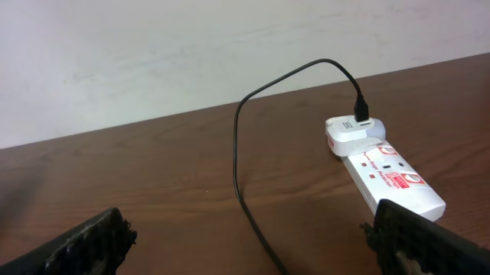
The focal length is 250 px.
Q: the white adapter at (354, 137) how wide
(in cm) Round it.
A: Somewhere near 7 centimeters.
